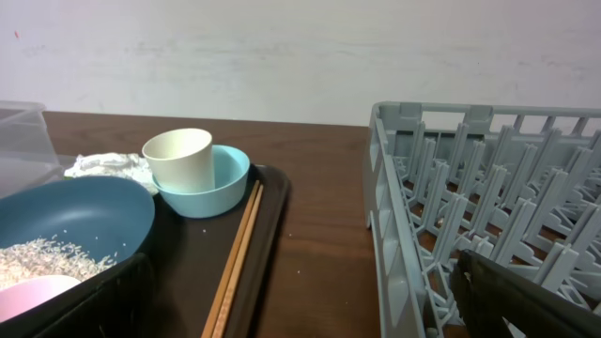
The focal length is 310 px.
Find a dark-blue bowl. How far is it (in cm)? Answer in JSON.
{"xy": [89, 215], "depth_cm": 35.0}
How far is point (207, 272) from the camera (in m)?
0.299
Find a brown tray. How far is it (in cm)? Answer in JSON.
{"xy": [183, 258], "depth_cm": 31.4}
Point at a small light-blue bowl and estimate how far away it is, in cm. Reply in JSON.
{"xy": [218, 191], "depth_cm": 34.9}
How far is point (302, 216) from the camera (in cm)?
37.7
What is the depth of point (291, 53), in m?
0.563
